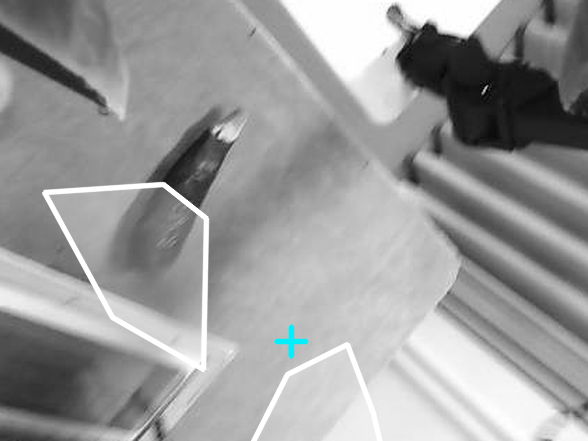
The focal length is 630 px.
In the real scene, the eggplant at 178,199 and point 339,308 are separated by 333 millimeters, point to point.
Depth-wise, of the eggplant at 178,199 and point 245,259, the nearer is the eggplant at 178,199.
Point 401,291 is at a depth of 868 millimeters.
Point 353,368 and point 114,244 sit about 448 millimeters from each other.
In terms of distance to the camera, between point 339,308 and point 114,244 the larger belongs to point 339,308.
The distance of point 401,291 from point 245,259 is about 286 millimeters.
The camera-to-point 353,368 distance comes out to 896 millimeters.
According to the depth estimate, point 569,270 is 1516 millimeters from the camera.
